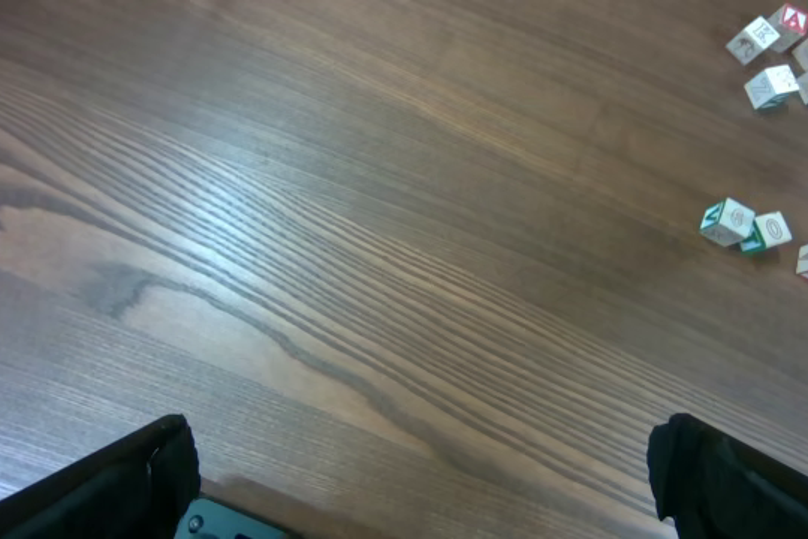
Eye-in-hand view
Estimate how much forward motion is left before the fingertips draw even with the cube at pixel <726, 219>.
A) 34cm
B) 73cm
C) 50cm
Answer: A
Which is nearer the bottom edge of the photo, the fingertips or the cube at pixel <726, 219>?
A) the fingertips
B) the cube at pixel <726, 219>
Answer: A
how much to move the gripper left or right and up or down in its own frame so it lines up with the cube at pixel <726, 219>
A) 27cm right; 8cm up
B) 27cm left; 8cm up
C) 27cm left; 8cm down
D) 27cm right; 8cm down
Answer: D
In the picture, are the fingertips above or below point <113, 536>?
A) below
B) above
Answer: B
